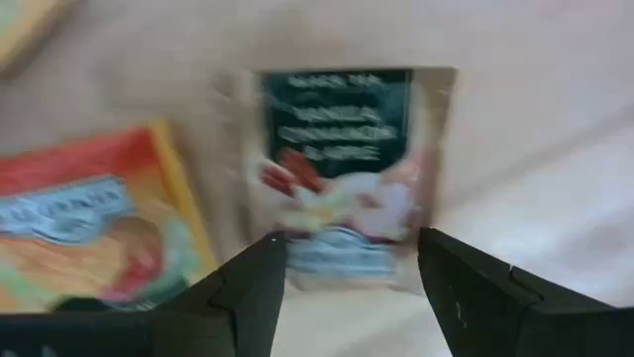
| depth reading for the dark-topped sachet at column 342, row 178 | 3.8 inches |
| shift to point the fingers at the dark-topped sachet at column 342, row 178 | 0.1 inches to the left, then 0.9 inches up |
